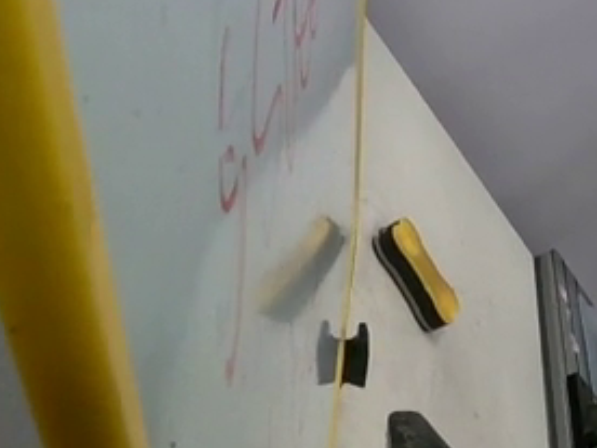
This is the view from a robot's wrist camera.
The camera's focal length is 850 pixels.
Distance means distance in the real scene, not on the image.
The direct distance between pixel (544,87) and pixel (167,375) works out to 79.6 centimeters.
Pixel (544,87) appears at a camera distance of 81.9 centimeters.
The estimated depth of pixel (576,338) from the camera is 82.5 centimeters.
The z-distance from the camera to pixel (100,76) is 5.5 centimeters.
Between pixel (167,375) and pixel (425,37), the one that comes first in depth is pixel (167,375).
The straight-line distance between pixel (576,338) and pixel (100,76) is 83.1 centimeters.
